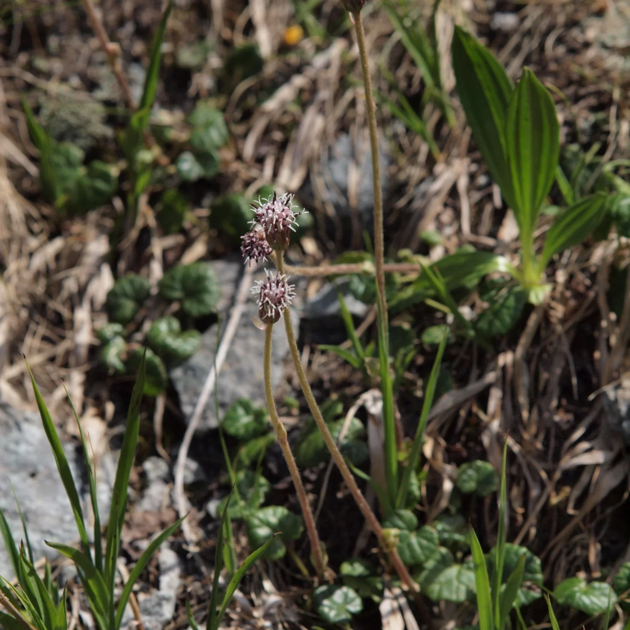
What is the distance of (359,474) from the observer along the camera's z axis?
2062mm

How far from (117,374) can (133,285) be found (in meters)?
0.41

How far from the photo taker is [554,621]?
154cm

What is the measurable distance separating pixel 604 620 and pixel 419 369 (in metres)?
1.14

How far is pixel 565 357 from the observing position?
8.27 ft

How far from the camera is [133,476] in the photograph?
2619 millimetres

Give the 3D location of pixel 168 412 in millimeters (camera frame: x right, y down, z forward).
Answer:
(-638, 427, 2834)

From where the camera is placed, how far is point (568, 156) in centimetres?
287

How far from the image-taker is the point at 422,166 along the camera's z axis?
322 cm

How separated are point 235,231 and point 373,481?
1535mm

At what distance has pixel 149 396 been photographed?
284 cm

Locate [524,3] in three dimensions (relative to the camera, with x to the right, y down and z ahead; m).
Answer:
(1.13, -1.68, 3.50)

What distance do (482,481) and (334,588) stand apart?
2.04 feet

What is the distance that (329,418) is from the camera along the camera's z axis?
2482 millimetres

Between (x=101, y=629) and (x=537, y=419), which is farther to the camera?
(x=537, y=419)

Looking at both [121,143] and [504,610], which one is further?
[121,143]

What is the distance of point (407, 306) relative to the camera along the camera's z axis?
8.48 feet

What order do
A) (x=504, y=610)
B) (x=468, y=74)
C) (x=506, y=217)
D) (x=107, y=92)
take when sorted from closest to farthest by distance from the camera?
(x=504, y=610)
(x=468, y=74)
(x=506, y=217)
(x=107, y=92)

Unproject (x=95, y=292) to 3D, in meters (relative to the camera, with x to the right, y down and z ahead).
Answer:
(-1.07, -0.11, 3.16)

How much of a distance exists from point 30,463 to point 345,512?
4.07 ft

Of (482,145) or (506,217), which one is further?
(506,217)

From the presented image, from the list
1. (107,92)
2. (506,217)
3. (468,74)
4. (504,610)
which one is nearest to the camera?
(504,610)

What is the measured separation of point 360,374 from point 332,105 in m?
1.58
